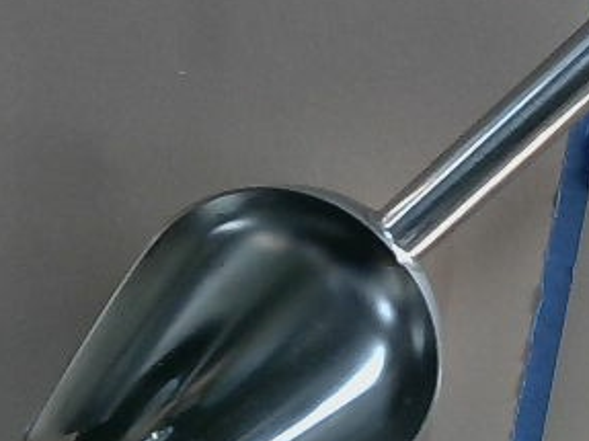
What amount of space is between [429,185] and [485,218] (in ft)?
0.161

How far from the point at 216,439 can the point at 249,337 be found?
0.122 ft

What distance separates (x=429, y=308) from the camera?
0.870ft

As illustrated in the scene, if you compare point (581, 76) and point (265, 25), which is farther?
point (265, 25)

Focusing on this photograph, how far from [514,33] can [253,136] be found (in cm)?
9.1

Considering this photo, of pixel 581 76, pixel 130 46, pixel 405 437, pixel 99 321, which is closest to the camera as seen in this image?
pixel 581 76

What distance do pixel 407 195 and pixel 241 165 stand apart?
0.073 meters

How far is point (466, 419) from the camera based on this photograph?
31.3cm

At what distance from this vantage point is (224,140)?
1.057ft

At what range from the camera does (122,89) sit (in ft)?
1.074

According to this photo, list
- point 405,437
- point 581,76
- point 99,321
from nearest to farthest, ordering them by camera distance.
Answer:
point 581,76, point 405,437, point 99,321

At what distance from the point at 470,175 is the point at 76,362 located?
5.50 inches

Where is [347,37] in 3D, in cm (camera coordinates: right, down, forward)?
(1.8, -5.9, 31.3)

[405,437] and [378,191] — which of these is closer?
[405,437]

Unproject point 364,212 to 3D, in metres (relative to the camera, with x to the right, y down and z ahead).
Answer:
(0.020, -0.002, 0.272)

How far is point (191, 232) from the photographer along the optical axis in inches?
11.29

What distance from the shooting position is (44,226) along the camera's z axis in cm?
33.5

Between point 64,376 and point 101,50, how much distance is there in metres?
0.112

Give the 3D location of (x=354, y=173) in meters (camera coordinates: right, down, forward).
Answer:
(0.020, -0.016, 0.315)

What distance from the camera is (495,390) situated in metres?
0.310

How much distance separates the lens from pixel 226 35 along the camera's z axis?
1.051 ft

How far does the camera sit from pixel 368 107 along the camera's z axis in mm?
313

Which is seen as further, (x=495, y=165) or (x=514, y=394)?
(x=514, y=394)
